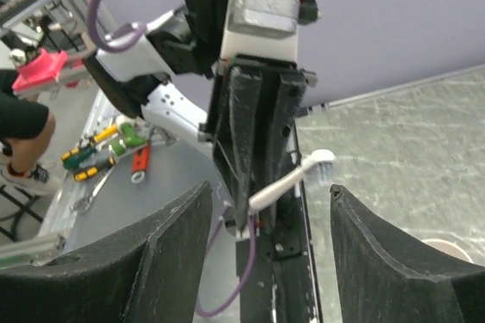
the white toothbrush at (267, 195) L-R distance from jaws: 0.006 m left
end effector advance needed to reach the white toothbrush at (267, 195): 0.070 m
